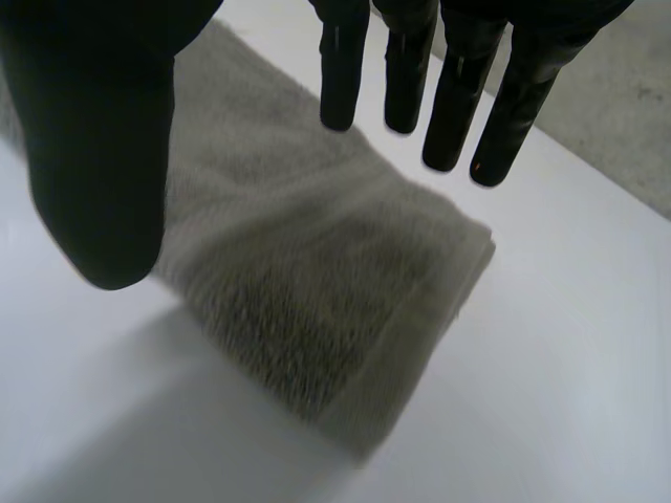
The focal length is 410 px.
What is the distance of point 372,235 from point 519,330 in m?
0.103

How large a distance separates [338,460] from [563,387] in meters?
0.144

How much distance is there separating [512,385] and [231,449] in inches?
5.66

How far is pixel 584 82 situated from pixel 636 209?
0.187 metres

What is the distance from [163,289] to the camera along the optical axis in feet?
0.528

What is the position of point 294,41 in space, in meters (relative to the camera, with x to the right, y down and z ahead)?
(-0.038, -0.210, 0.417)

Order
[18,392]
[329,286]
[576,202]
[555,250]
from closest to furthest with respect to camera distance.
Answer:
1. [18,392]
2. [329,286]
3. [555,250]
4. [576,202]

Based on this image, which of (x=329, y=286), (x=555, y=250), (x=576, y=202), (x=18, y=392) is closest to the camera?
(x=18, y=392)

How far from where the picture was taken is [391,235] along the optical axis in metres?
0.247

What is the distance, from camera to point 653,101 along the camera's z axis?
0.530m

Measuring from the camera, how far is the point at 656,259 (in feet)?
1.405

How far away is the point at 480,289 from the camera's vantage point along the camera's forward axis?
0.250 m

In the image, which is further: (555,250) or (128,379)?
(555,250)

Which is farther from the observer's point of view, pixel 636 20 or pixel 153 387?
pixel 636 20

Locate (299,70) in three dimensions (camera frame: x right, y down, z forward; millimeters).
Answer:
(-30, -163, 379)

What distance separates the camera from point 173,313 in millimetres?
156

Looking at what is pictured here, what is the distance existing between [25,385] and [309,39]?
41.6 centimetres

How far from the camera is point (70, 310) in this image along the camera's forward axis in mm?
142

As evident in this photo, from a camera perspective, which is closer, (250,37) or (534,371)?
(534,371)

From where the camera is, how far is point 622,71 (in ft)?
1.757

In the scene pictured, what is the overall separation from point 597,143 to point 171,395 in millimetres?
649

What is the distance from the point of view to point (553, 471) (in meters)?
0.184

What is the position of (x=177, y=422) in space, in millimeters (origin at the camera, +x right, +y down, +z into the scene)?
(-50, 57, 133)
